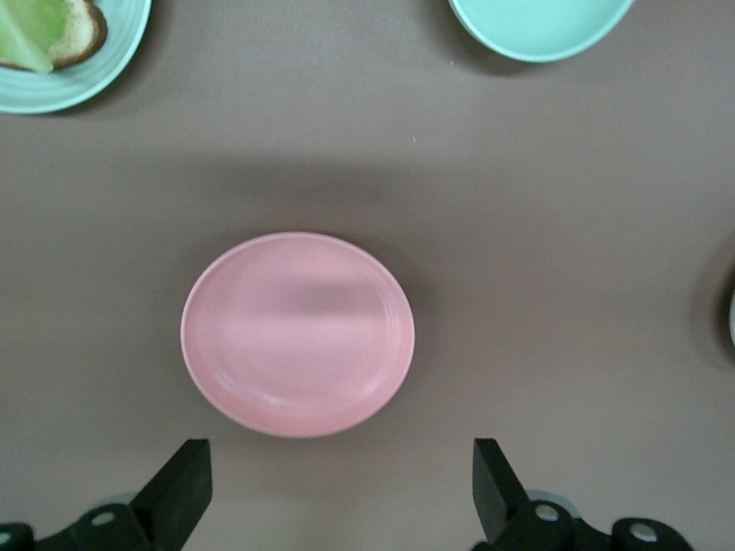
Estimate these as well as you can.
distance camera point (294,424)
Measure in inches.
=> Relative to the camera, point (294,424) sits at a depth of 16.6 inches.
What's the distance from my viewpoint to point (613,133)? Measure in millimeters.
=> Point (613,133) has a depth from the camera of 364 millimeters.
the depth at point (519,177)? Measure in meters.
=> Point (519,177) lies at roughly 0.371 meters from the camera.
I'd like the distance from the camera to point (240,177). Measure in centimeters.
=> Point (240,177) lies at roughly 35.0 centimeters from the camera.
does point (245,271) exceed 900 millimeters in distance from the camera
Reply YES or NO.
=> NO
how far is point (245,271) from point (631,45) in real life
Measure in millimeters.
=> The real-world distance between point (631,45) and point (245,271) is approximately 355 millimeters.
